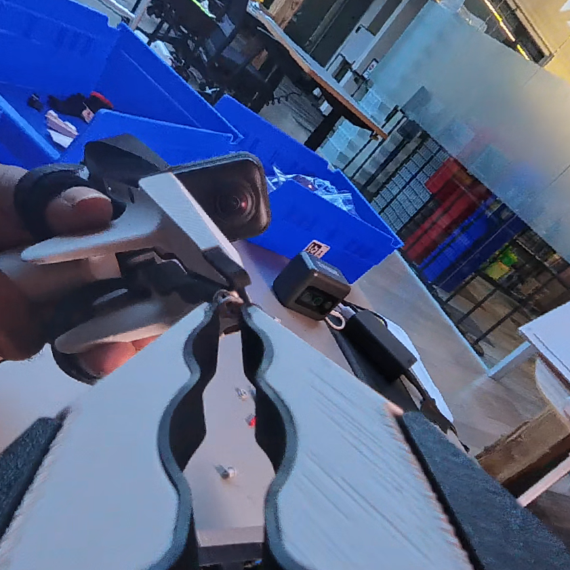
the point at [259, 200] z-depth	0.307 meters
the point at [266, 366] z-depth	0.109 meters
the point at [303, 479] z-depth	0.080 meters
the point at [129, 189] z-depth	0.199 meters
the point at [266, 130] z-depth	0.879 meters
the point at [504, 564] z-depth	0.069 meters
